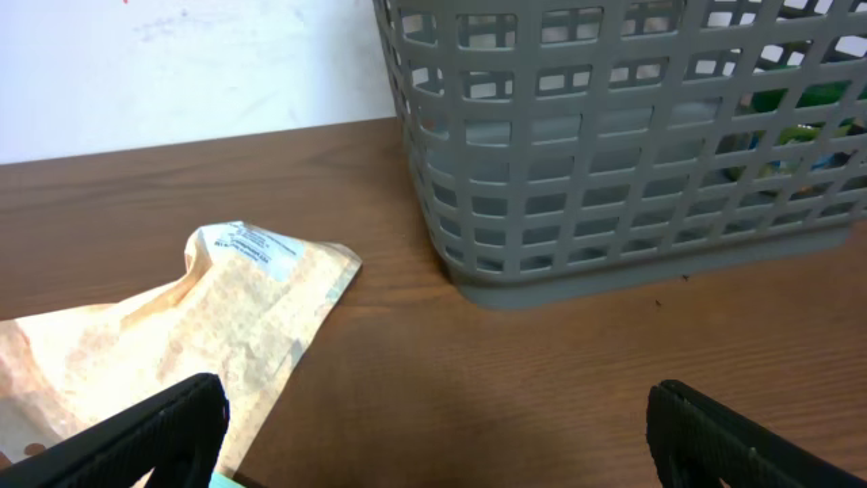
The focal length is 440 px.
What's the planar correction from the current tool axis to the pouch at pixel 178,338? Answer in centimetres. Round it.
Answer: 15 centimetres left; 9 centimetres down
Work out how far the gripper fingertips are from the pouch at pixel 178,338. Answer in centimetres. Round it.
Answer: roughly 22 centimetres
